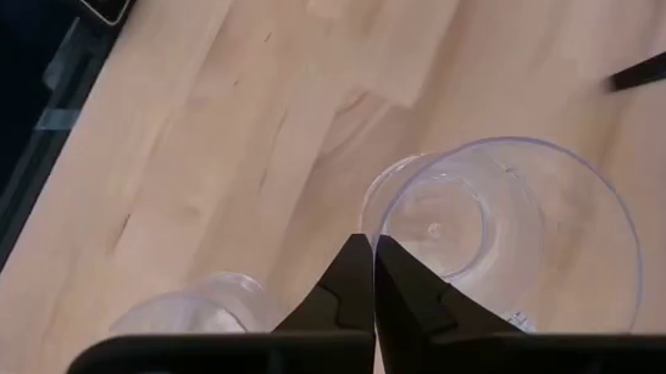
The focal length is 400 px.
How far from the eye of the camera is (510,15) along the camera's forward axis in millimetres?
268

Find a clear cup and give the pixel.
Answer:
(508, 236)

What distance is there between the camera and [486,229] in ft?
0.85

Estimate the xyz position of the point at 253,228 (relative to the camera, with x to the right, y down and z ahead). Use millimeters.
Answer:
(-50, 26, 253)

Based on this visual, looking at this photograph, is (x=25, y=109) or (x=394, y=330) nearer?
(x=394, y=330)

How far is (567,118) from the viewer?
0.873 ft

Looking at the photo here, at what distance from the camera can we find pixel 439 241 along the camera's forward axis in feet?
0.85

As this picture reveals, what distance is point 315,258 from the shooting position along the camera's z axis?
9.98 inches

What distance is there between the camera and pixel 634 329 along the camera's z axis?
0.855 ft

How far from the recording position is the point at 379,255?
0.301 feet

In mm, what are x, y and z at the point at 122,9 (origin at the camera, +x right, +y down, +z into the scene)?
(-128, -109, 242)

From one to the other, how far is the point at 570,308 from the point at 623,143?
0.12 meters

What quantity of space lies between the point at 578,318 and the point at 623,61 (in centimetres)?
18.1

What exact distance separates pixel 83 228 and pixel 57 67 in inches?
4.03

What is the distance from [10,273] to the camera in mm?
246

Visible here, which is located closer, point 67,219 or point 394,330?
point 394,330
